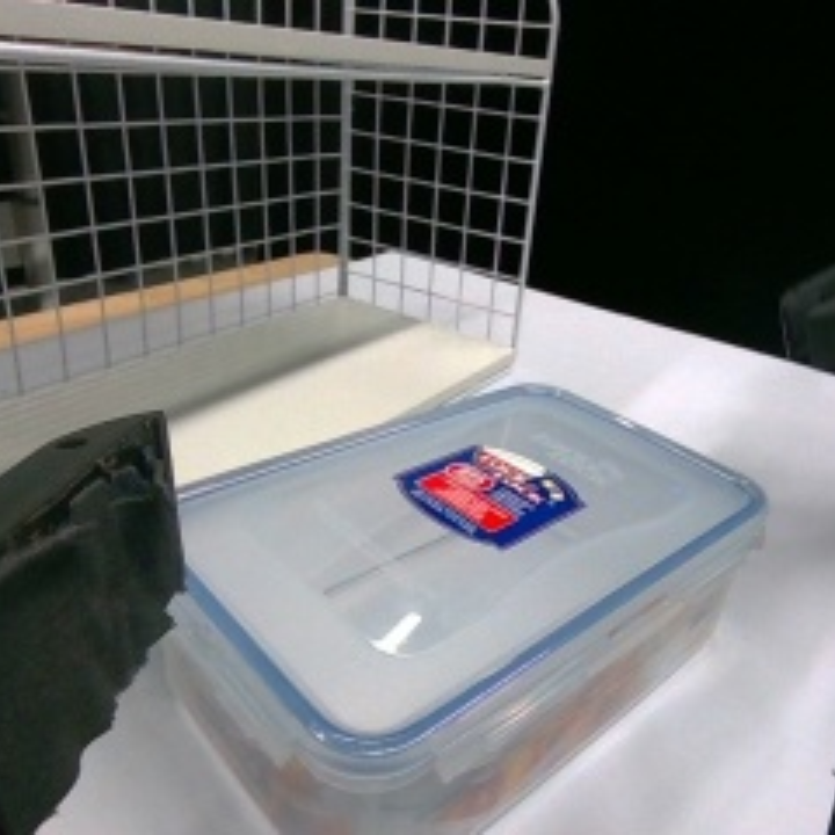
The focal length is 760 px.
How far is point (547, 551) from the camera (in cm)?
22.7
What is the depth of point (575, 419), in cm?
31.2
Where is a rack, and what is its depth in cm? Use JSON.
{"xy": [213, 297], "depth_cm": 57.5}
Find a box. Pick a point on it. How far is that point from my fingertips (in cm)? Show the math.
Where the fingertips would meet: pixel (545, 460), depth ≈ 11.2 cm
Box: pixel (464, 565), depth ≈ 21.5 cm
Forward = object depth − fingertip depth = 21.5 − 11.2 = 10.3 cm
Right of the fingertips ≈ -1.3 cm
Down from the fingertips ≈ 3.6 cm
Straight-line distance = √(forward² + right² + down²) = √(10.3² + (-1.3)² + 3.6²) = 11.0 cm
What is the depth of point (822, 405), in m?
0.538
